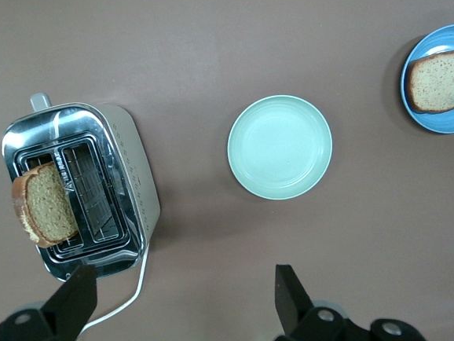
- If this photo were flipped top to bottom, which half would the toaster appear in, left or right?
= left
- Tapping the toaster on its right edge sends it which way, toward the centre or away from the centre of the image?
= away from the centre
